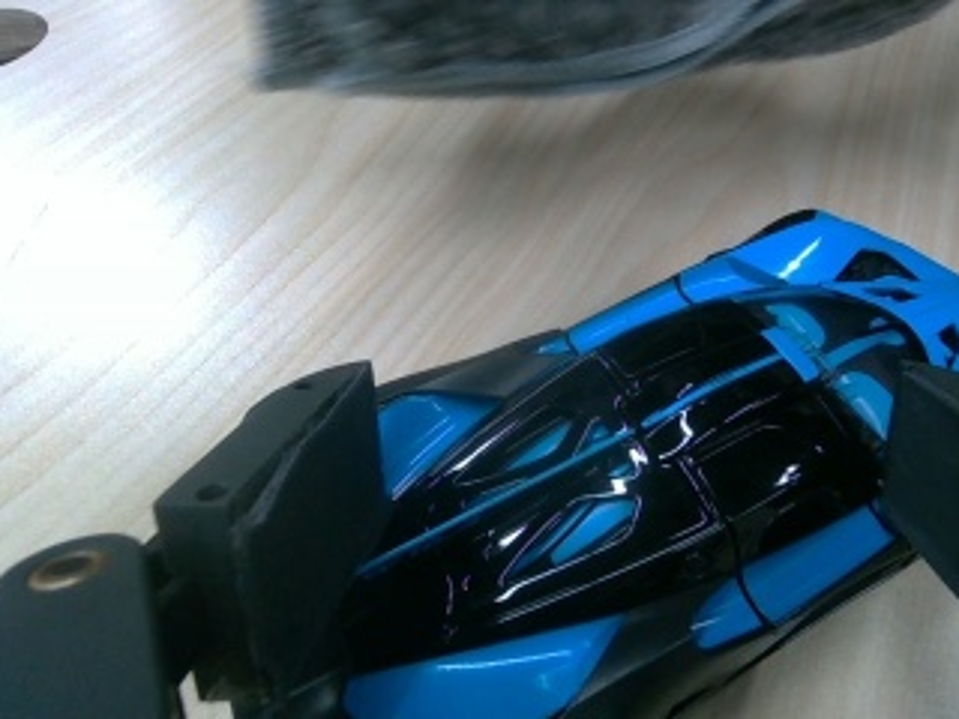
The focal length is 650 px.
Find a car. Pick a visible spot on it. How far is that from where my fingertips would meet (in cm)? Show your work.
Where the fingertips would meet: at (625, 403), depth: about 11.4 cm
Car: at (633, 462), depth: about 9.8 cm
Ahead = object depth - fingertip depth = 9.8 - 11.4 = -1.6 cm
Right of the fingertips: about 0.0 cm
Down from the fingertips: about 0.8 cm
Straight-line distance = sqrt(ahead^2 + right^2 + down^2) = sqrt((-1.6)^2 + 0.0^2 + 0.8^2) = 1.8 cm
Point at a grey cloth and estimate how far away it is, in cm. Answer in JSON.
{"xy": [615, 58], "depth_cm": 14.1}
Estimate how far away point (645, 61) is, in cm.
14.1
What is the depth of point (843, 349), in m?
0.108
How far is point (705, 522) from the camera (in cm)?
9.5
